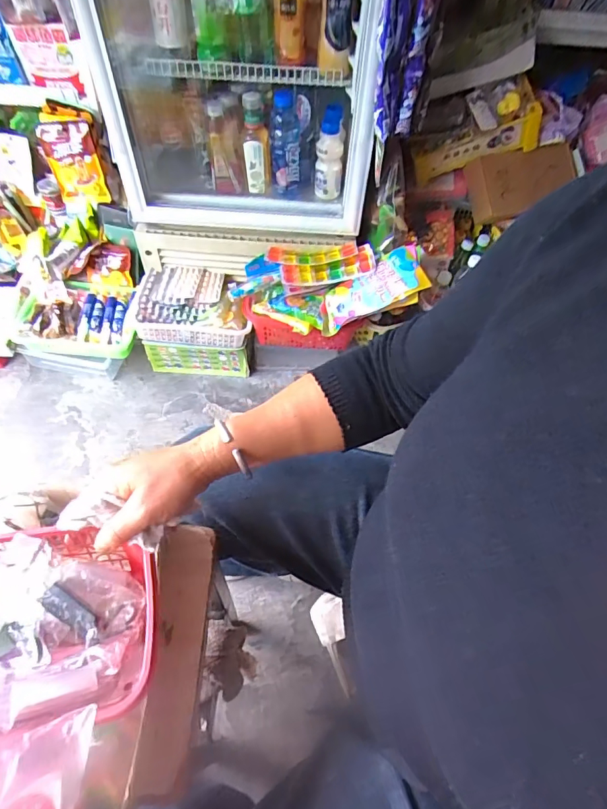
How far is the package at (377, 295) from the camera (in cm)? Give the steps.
Edge pixels: (323, 326), (427, 275)
Actual size ~ 24.8 cm
Size in pixels = sqrt((427 - 323)**2 + (326 - 275)**2) = 116 px
Focal length ~ 460 px
Distance from the camera = focal length * actual size / size in pixels = 460 * 24.8 / 116 = 98.3 cm
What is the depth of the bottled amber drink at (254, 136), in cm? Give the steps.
Edge pixels: (254, 90), (257, 195)
Actual size ~ 23.0 cm
Size in pixels = sqrt((257 - 254)**2 + (195 - 90)**2) = 105 px
Distance from the camera = focal length * actual size / size in pixels = 460 * 23.0 / 105 = 100.8 cm
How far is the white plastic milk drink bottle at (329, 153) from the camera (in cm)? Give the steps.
Edge pixels: (332, 104), (327, 201)
Actual size ~ 21.5 cm
Size in pixels = sqrt((332 - 327)**2 + (201 - 104)**2) = 97 px
Distance from the camera = focal length * actual size / size in pixels = 460 * 21.5 / 97 = 102.0 cm
